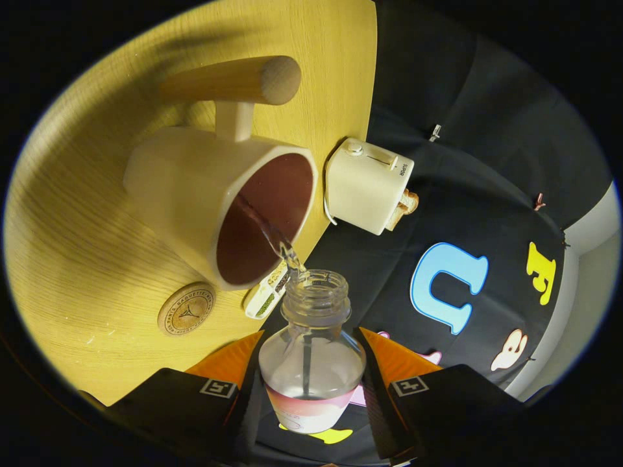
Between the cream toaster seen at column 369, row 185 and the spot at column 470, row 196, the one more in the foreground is the cream toaster seen at column 369, row 185.
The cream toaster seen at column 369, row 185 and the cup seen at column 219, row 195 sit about 35 cm from each other.
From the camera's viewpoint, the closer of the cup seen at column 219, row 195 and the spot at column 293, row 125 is the cup seen at column 219, row 195.
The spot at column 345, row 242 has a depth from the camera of 67 cm.
